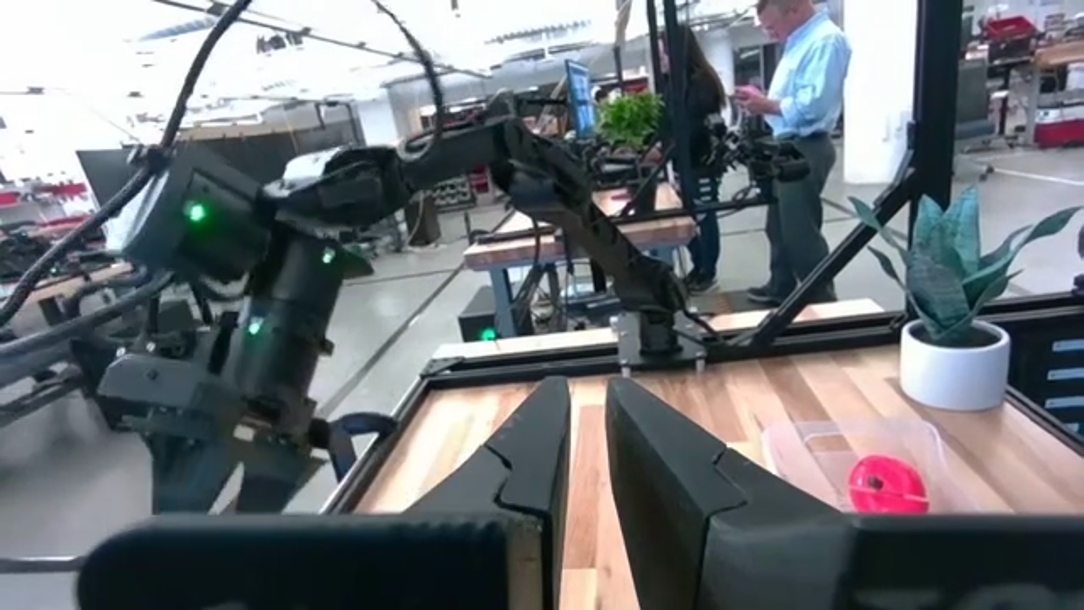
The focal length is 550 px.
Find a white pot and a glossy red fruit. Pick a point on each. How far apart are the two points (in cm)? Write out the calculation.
White pot: pixel (954, 378), depth ≈ 58.4 cm
Glossy red fruit: pixel (886, 485), depth ≈ 49.9 cm
Offset in the image plane ≈ 15.4 cm
Depth offset = 58.4 - 49.9 = 8.5 cm
Distance = √(offset in the image plane² + depth offset²) = √(15.4² + 8.5²) = 17.6 cm
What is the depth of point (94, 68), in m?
4.122
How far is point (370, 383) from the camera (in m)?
2.905
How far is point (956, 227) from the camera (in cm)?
59.4
